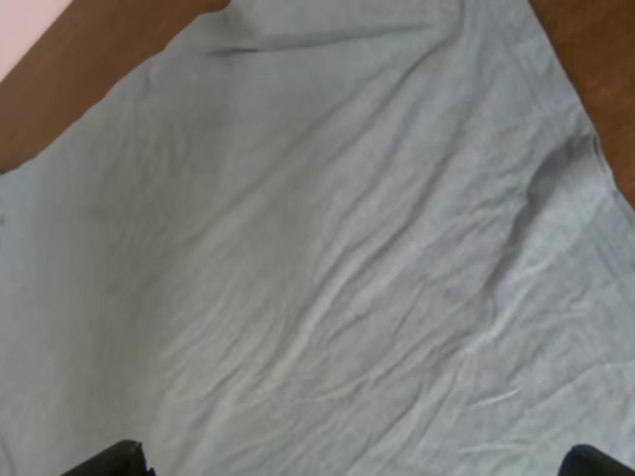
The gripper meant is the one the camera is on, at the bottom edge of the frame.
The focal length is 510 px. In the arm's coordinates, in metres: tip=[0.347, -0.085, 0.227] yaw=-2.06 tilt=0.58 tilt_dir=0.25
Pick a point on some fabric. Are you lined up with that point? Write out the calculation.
Fabric: at (317, 278)
Spot straight below the gripper: (511, 335)
Offset right in the picture ≈ -0.133 m
Offset up in the picture ≈ 0.033 m
Picture right, in the arm's axes = (cos(yaw), sin(yaw)) = (cos(-2.06), sin(-2.06)) = (-0.470, -0.883)
Picture up, in the arm's axes = (-sin(yaw), cos(yaw)) = (0.883, -0.470)
Move = offset right · picture right + offset up · picture up = -0.133 · (-0.470, -0.883) + 0.033 · (0.883, -0.470) = (0.092, 0.102) m
Target = tip + move = (0.347, -0.085) + (0.092, 0.102) = (0.439, 0.017) m
Length of the move = √(0.092² + 0.102²) = 0.137 m
Lined up (within 0.02 m)? 0.137 ≥ 0.02, so no
